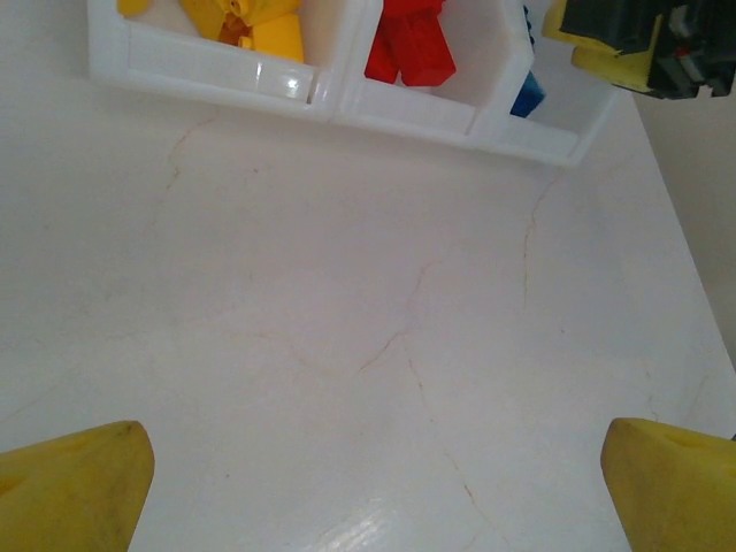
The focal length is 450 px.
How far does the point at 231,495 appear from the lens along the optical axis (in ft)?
0.70

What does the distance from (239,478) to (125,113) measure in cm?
19.3

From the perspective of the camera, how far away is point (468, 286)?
32.9 centimetres

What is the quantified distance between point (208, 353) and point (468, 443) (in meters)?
0.18

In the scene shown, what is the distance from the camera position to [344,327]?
0.27 metres

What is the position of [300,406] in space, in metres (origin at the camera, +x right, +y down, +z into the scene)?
(-0.036, 0.071, 0.243)

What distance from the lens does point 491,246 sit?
352mm

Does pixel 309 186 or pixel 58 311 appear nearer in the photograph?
pixel 58 311

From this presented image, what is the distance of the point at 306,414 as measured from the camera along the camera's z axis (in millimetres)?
244

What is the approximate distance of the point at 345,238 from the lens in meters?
0.28

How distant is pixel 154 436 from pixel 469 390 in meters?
0.20

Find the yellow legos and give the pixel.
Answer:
(247, 23)

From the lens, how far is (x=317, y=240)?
27.2 cm

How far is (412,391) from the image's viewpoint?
282 millimetres

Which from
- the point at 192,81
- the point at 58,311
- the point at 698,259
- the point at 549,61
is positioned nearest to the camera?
the point at 58,311

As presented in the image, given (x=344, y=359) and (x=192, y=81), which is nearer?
(x=192, y=81)

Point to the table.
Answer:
[346,289]

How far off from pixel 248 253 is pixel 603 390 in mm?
320

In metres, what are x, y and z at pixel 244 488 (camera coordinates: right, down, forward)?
(-0.060, 0.104, 0.218)
